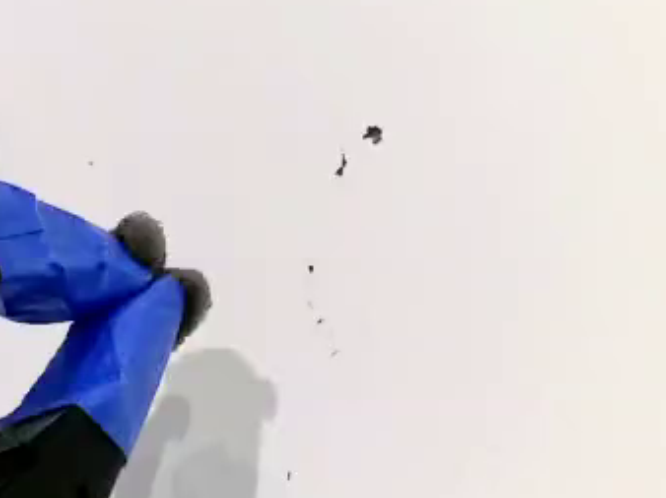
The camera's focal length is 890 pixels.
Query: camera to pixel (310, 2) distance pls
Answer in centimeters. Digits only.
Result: 19.4
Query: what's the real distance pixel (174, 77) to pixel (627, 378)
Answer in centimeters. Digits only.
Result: 11.6
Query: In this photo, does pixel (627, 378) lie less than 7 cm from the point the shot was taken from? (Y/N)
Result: N
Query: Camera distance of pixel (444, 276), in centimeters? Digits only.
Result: 16.1
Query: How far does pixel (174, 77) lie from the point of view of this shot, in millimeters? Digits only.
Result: 201
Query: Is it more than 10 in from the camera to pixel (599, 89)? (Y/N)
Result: N
